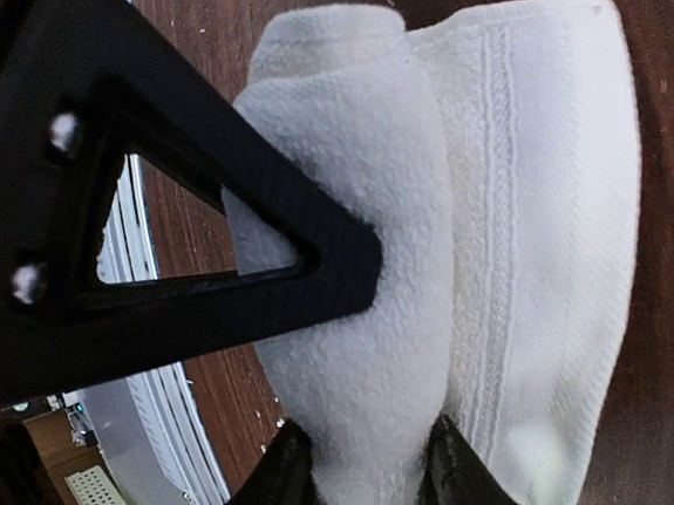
(1) Move the jaws to point at the towel near (484,123): how far each way? Answer in a sentence.
Solution: The end effector points straight at the towel near (484,123) after shifting 1.1 in right and 2.9 in up.
(2) If we only count the gripper's forward direction, how far is the towel near (484,123) from the fingertips? Answer in a sentence.
Solution: Along the tool axis, the towel near (484,123) sits beyond the tool tip by 1.1 in.
